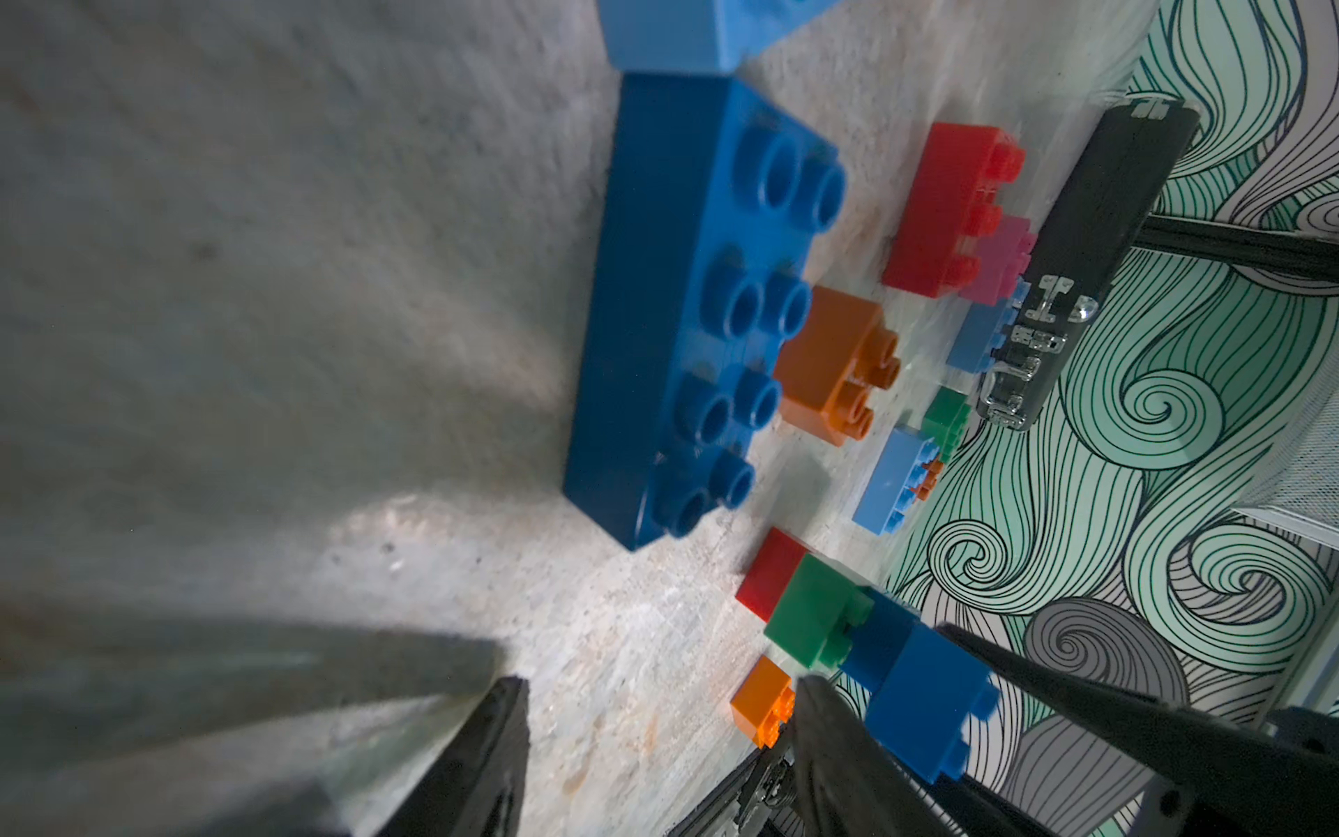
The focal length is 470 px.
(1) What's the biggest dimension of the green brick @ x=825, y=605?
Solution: 0.034 m
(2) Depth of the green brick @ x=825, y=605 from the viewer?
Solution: 0.162 m
